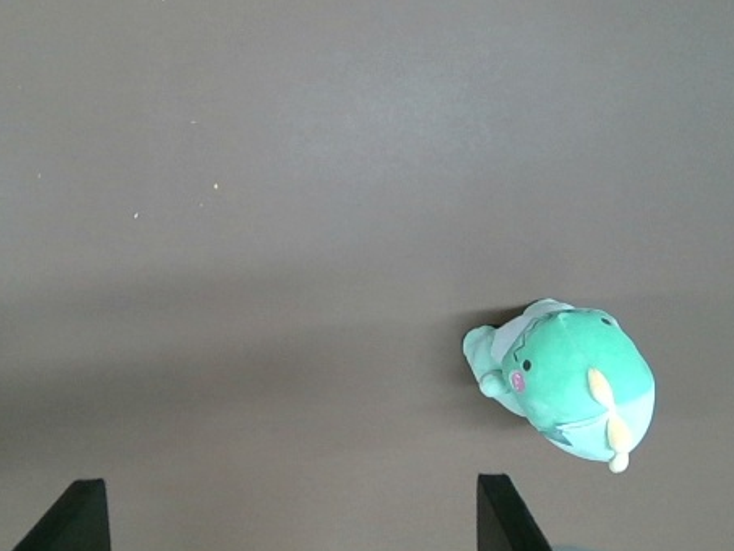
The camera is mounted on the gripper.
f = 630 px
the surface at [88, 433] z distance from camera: 61 cm.
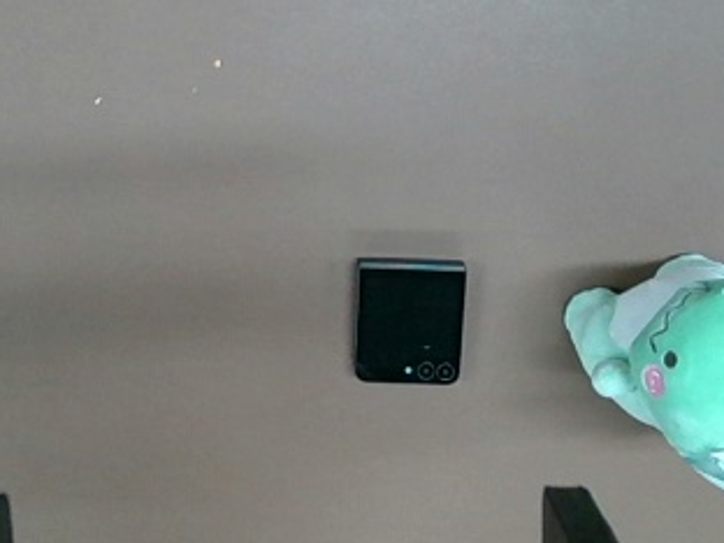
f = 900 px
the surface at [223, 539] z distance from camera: 65 cm.
